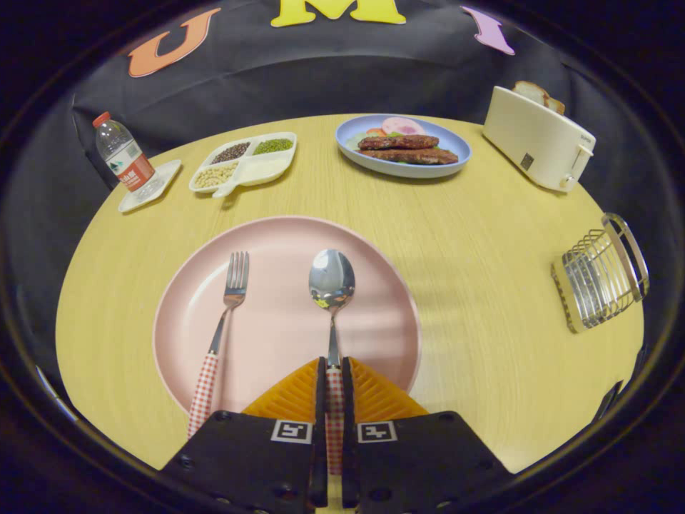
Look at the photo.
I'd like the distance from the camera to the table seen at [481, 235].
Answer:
Roughly 22.3 cm.
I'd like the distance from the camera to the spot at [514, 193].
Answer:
Roughly 27.2 cm.
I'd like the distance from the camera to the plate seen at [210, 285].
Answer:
Roughly 18.3 cm.
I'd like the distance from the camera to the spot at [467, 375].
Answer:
Roughly 13.8 cm.
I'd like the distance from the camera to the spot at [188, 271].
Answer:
Roughly 17.3 cm.
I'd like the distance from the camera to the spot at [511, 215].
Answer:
Roughly 24.4 cm.
